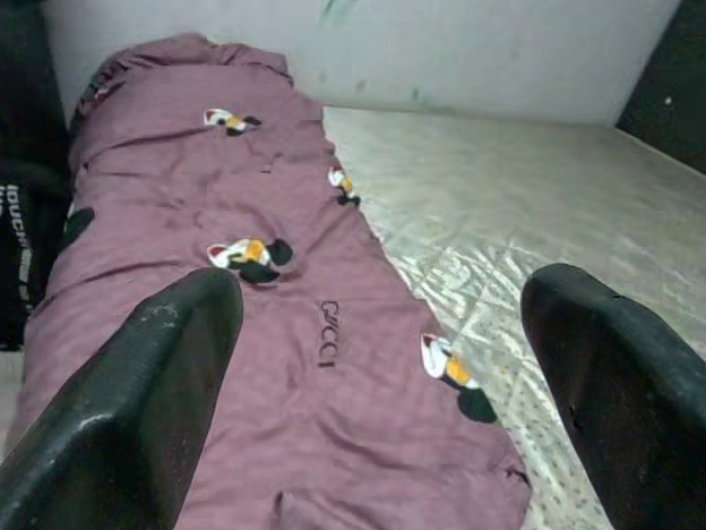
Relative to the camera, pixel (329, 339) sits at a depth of 56.0cm.
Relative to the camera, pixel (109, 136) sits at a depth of 87.2cm.
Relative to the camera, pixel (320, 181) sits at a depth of 86.7cm.
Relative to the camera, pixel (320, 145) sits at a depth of 101.3cm.
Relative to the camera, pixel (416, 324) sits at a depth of 60.8cm.
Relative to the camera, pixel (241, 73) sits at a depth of 111.4cm.
